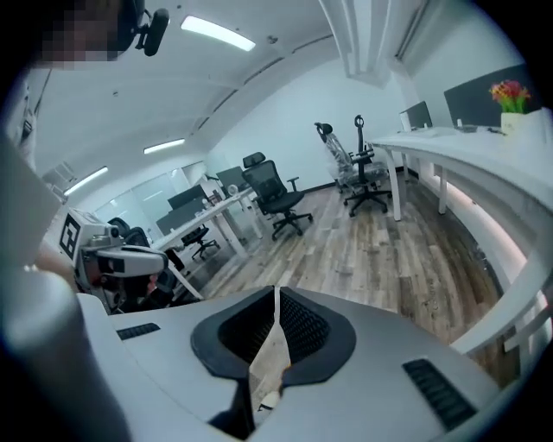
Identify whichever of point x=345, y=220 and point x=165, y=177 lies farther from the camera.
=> point x=165, y=177
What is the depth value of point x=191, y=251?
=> 9.6 ft
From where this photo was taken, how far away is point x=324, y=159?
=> 8.5 ft
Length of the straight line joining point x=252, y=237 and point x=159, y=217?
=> 9.3 ft
